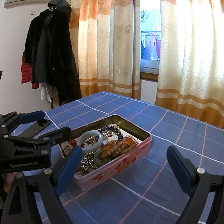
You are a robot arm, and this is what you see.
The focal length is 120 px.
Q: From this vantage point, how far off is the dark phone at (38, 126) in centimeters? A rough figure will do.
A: 39 centimeters
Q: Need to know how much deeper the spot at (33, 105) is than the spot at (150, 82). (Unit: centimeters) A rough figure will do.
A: 27 centimeters
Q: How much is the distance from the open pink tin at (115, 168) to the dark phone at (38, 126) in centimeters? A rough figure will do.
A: 35 centimeters
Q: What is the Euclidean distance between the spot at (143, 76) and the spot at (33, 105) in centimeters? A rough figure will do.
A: 125 centimeters
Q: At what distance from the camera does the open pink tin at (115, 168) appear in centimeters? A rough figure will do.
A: 21 centimeters
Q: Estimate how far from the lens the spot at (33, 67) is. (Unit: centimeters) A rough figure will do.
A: 82 centimeters
